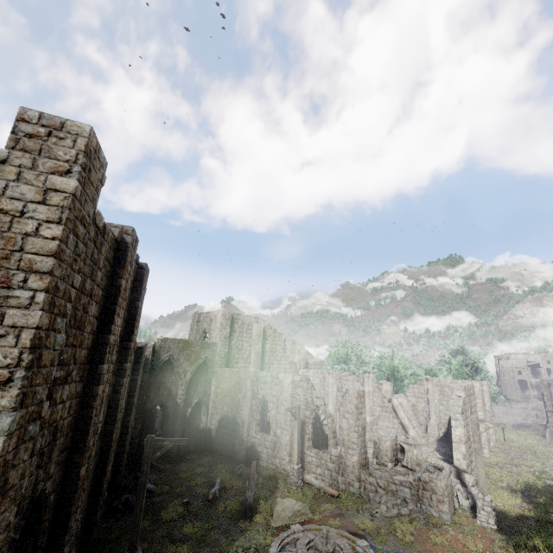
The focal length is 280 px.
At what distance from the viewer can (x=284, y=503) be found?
1363cm

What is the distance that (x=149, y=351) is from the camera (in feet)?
73.4

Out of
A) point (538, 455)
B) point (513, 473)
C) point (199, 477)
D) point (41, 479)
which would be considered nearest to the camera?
point (41, 479)

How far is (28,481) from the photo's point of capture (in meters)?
6.18

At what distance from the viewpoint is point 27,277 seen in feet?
16.3

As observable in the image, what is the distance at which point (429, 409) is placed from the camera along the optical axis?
3120 centimetres

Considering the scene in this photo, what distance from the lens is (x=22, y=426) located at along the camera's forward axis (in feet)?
15.9

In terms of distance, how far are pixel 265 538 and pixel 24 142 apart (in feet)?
54.1

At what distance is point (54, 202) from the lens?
5.39 metres

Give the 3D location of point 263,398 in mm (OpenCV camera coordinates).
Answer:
(-1069, 10433, 23594)

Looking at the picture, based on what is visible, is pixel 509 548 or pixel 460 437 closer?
pixel 509 548

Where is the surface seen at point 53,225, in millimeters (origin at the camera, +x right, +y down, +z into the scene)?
(-4276, -968, 5293)

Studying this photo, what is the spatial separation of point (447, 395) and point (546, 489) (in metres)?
13.3

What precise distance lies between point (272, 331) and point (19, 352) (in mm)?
31566

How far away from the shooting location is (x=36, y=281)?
16.4 feet

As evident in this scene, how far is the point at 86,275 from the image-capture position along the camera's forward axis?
7.78 m

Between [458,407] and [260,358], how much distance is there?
1967cm

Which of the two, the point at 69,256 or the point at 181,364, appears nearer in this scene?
the point at 69,256

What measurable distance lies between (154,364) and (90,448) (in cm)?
1465

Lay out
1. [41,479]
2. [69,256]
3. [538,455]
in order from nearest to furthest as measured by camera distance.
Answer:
[69,256] < [41,479] < [538,455]

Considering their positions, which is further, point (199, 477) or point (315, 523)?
point (199, 477)

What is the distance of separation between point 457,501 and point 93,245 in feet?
71.3

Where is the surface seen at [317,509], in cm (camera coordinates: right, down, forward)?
(219, 1242, 1475)
